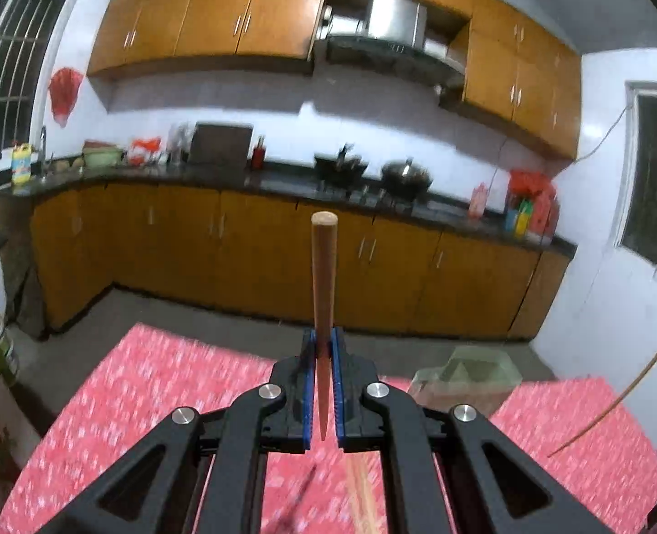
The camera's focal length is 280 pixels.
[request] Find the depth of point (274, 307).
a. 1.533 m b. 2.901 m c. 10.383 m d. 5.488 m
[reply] a. 1.533 m
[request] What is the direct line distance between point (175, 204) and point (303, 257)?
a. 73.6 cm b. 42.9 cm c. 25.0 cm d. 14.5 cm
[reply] a. 73.6 cm
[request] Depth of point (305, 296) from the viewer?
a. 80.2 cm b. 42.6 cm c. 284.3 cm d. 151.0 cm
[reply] d. 151.0 cm
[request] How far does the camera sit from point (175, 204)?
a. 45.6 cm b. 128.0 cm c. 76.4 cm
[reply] b. 128.0 cm
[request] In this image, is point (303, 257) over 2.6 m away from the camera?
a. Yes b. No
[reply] b. No
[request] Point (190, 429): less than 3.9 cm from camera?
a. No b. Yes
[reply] a. No
